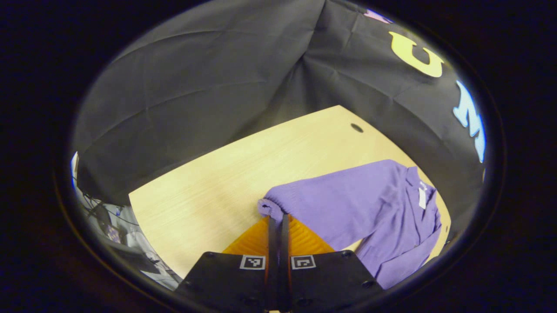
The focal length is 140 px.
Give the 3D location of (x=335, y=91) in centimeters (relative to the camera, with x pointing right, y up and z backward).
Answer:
(33.4, 45.5, -67.5)

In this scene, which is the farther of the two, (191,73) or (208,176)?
(191,73)

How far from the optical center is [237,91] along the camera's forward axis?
649 mm

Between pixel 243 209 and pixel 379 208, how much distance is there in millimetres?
255

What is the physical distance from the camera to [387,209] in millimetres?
197

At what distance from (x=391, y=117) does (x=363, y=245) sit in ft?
2.211

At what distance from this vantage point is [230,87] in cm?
60.2

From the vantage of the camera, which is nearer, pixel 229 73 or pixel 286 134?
pixel 286 134

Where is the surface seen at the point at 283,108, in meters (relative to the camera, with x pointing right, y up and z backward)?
(0.037, 0.442, -1.004)

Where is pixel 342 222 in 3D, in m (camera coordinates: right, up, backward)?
(0.103, -0.115, -0.184)

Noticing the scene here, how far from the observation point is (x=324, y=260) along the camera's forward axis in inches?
2.23

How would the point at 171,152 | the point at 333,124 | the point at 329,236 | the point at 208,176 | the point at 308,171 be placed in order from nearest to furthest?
the point at 329,236 < the point at 208,176 < the point at 308,171 < the point at 333,124 < the point at 171,152

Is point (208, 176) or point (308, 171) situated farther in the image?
point (308, 171)

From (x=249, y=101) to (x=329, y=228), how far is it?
0.816 metres

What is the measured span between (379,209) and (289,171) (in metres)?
0.209

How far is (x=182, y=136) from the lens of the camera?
597 millimetres

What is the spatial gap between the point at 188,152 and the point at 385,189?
2.958 feet

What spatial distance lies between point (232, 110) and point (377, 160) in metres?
0.750

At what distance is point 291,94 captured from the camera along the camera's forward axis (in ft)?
3.028

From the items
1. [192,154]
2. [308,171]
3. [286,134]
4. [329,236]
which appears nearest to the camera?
[329,236]

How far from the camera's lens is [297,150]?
0.324 meters

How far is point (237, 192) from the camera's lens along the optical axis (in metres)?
0.224

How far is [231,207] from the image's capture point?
202mm
